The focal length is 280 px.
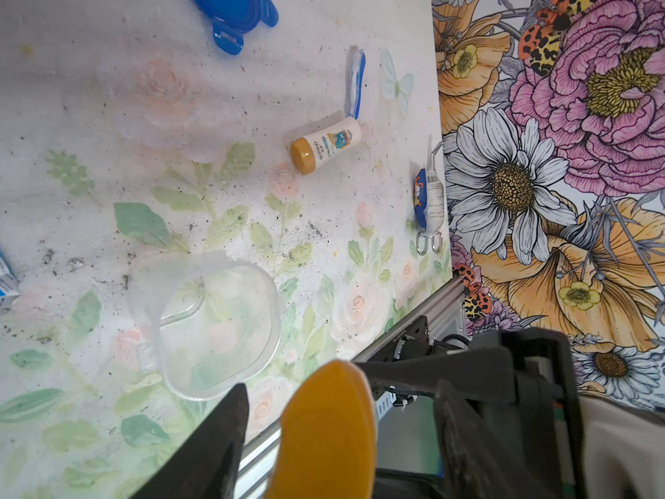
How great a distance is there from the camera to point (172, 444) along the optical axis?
291 mm

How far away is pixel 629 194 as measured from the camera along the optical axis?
482 millimetres

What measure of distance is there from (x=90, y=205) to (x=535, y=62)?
2.462ft

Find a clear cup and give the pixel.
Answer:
[213,329]

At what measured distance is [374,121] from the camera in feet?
1.583

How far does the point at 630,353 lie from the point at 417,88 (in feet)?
2.158

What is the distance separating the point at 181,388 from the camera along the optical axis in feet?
0.966

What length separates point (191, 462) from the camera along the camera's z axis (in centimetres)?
6.6

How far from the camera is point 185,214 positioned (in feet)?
0.947

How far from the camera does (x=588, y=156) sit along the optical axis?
1.674ft

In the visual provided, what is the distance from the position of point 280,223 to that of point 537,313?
0.639m

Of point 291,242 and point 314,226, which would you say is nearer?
point 291,242

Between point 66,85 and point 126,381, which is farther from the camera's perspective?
point 126,381

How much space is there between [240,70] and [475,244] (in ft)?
2.106

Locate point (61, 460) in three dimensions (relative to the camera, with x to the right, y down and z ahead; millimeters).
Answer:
(-215, 158, 238)

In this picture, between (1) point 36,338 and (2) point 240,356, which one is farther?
(2) point 240,356

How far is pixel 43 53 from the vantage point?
0.218m

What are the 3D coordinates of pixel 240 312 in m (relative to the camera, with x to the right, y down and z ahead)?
(-0.106, 0.067, 0.332)
